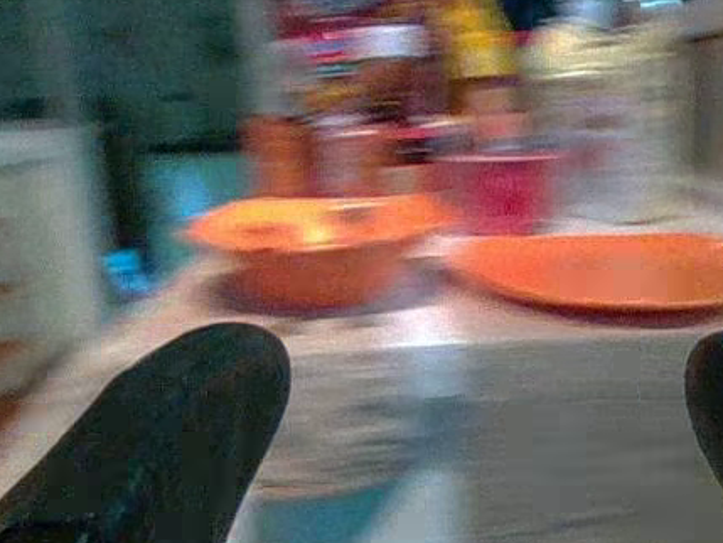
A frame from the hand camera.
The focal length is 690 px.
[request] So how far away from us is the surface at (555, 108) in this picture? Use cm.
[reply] 74.0 cm.
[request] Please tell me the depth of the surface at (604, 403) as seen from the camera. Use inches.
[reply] 15.9 in.
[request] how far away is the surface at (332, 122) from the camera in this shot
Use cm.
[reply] 79.2 cm.
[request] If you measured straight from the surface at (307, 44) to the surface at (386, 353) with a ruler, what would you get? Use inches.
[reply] 19.0 in.
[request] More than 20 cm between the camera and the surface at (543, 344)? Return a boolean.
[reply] True
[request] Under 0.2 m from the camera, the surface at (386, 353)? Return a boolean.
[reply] False
